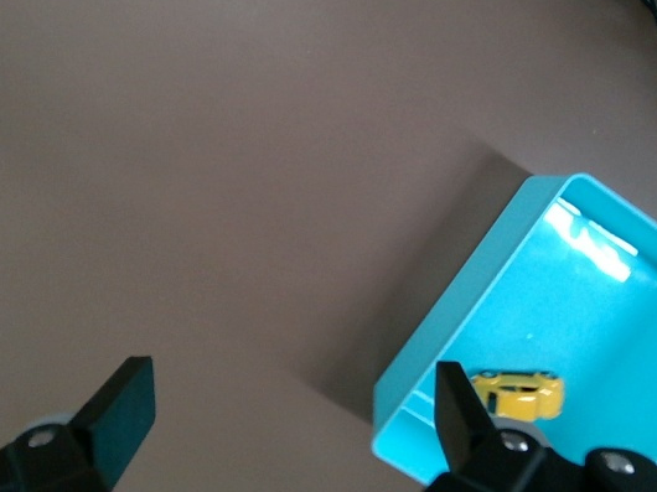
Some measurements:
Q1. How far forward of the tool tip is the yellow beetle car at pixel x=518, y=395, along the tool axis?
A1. Approx. 0.325 meters.

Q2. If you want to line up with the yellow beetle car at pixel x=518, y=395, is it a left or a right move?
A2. Right.

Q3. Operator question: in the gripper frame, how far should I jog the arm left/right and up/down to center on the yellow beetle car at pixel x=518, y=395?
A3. 0.216 meters right / 0.193 meters down.

